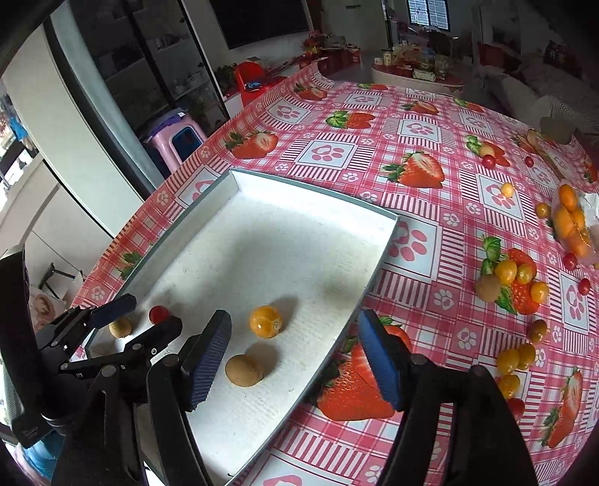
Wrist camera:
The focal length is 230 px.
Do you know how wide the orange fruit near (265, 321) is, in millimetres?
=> 24 millimetres.
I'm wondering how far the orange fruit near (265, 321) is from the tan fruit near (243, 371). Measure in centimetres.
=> 3.9 centimetres.
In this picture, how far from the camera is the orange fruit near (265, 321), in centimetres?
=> 15.8 centimetres.
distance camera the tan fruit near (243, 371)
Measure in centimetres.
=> 14.1 centimetres.
